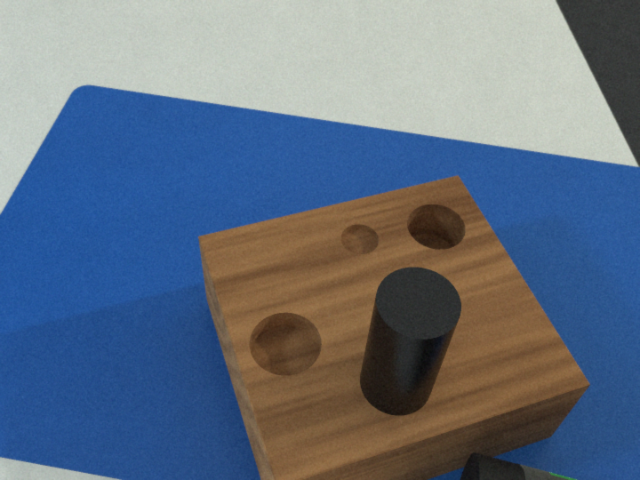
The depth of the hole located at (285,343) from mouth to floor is 10 millimeters.
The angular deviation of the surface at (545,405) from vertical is 0°.
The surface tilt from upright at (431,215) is 0°.
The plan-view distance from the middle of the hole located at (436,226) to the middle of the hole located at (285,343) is 85 millimeters.
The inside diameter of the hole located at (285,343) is 27 millimeters.
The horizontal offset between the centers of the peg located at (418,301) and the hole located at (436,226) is 76 millimeters.
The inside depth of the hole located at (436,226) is 21 millimeters.
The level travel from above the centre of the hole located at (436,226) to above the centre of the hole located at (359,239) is 34 millimeters.
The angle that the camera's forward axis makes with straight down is 38°.
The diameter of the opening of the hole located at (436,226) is 25 millimeters.
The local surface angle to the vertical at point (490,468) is 53°.
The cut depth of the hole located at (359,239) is 4 millimeters.
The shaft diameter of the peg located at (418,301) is 26 millimeters.
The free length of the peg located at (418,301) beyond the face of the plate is 52 millimeters.
